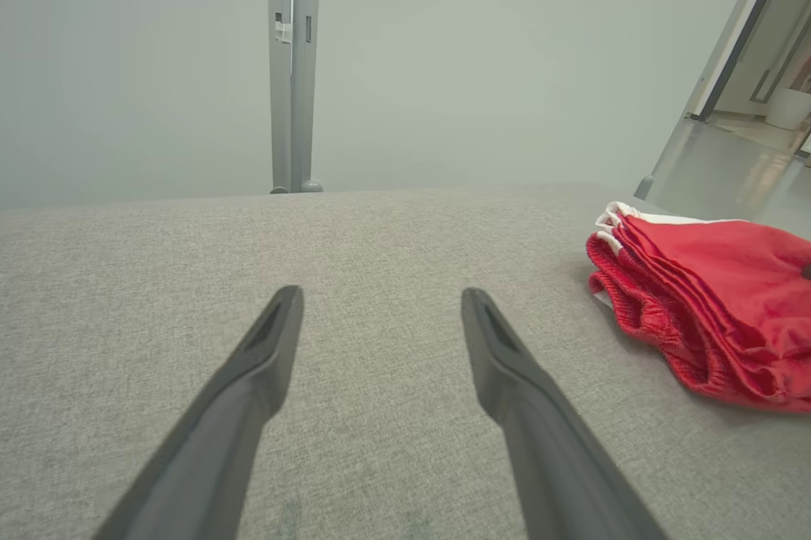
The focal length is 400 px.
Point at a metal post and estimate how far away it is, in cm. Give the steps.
Location: (300, 98)
Endpoints: (270, 96), (313, 96)
Span in the image = 313 - 270 = 43 px
Physical span ≈ 7.0 cm
Distance = focal length × physical span / span in the image = 400 × 7.0 / 43 = 65.1 cm
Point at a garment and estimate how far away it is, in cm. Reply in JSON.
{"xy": [735, 311], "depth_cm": 22.3}
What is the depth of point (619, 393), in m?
0.218
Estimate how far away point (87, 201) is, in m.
0.596
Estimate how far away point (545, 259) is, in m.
0.329
